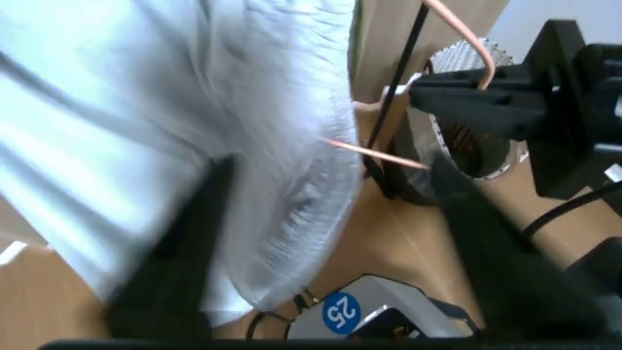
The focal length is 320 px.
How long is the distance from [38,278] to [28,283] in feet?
0.098

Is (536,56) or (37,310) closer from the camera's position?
(536,56)

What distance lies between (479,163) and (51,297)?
5.022 feet

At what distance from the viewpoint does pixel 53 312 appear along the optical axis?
1.023 meters

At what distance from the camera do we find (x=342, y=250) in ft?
3.723

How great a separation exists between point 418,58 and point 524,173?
63.7 cm

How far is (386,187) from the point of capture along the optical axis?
1.232 meters

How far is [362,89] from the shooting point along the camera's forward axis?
50.12 inches

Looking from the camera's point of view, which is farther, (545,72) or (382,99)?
(382,99)

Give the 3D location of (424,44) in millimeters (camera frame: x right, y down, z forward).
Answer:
(450, -503, 1216)

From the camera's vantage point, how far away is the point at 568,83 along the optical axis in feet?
0.581

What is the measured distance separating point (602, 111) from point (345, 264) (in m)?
1.013

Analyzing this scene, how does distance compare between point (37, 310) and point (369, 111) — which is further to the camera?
point (369, 111)

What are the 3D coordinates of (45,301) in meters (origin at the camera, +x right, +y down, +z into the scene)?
(-0.859, 0.417, 1.035)

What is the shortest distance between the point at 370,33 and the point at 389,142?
0.401 m

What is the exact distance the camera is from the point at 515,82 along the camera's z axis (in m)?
0.194

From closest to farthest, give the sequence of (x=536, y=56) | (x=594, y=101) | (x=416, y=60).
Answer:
(x=594, y=101) → (x=536, y=56) → (x=416, y=60)

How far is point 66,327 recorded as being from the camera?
3.303 feet

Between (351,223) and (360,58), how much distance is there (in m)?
0.586

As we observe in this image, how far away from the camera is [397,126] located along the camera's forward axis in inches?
44.09

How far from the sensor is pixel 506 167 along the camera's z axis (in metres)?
0.924

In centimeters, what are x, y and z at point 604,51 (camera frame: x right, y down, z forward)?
(16.3, -6.8, 17.4)

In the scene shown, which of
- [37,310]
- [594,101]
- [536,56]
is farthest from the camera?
[37,310]
